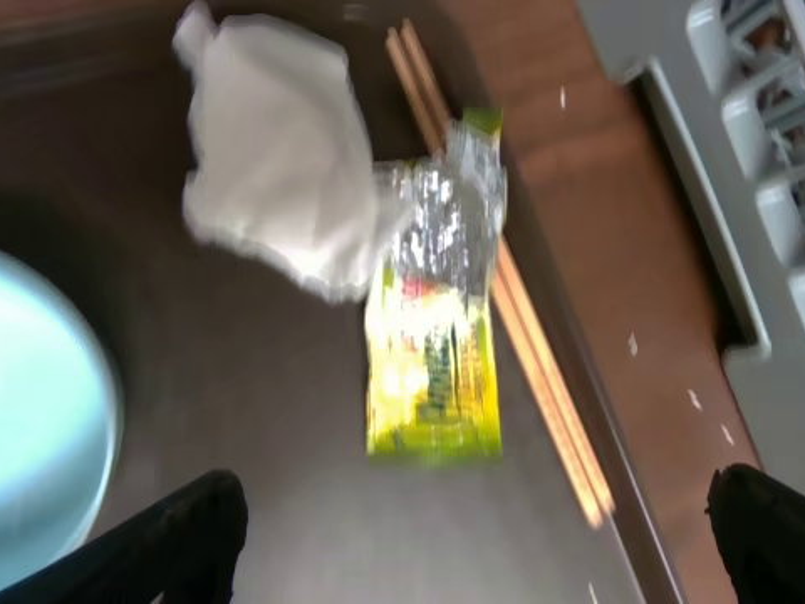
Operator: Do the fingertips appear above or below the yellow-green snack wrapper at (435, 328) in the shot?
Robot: Below.
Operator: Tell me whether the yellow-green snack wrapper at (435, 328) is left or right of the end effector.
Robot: Left.
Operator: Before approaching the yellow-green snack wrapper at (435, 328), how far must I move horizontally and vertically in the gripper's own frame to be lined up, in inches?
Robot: 0.7 in to the left, 1.6 in down.
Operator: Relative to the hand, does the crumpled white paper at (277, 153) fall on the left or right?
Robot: Left.
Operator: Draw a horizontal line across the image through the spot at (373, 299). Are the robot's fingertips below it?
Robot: Yes.
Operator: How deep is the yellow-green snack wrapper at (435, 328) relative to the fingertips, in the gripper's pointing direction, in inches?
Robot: 5.2 in.
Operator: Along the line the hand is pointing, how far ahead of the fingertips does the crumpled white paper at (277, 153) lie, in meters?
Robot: 0.143 m.
